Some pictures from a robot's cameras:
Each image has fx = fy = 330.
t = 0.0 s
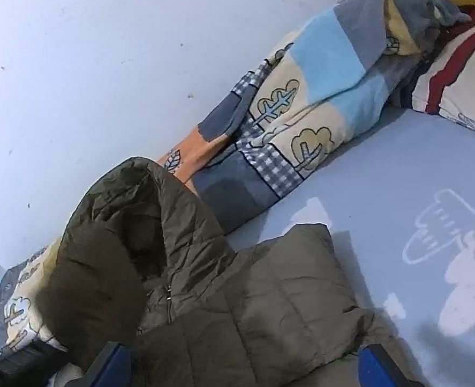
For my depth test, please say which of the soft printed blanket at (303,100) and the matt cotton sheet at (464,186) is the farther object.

the soft printed blanket

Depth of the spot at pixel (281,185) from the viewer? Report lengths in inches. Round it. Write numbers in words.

twenty-four inches

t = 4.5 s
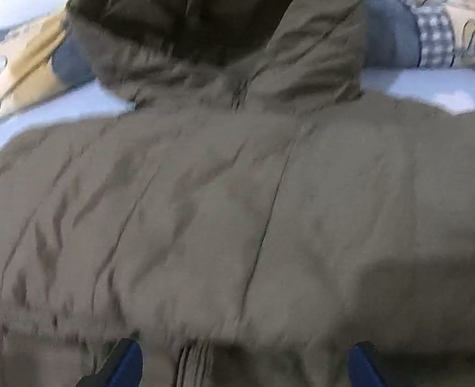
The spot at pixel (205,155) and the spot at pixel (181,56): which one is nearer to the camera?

the spot at pixel (205,155)

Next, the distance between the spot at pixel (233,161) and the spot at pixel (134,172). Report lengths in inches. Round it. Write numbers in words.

two inches

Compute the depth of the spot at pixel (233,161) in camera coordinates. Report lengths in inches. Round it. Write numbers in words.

seven inches

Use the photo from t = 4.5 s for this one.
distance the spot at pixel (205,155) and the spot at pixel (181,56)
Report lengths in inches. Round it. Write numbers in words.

seven inches

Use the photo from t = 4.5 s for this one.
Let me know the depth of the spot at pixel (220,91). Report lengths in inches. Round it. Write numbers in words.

twelve inches

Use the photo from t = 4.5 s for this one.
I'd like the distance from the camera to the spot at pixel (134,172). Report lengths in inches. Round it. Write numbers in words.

eight inches

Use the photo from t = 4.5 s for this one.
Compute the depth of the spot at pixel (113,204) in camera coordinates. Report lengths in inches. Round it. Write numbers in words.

seven inches

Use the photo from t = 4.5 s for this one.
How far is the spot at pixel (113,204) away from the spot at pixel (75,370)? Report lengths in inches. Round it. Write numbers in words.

four inches

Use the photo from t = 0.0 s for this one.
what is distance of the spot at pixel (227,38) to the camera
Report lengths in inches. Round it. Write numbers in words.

thirty-seven inches

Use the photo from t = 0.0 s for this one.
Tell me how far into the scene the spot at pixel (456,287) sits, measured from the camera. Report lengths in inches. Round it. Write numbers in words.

eleven inches

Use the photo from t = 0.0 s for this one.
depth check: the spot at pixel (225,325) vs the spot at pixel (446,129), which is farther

the spot at pixel (446,129)

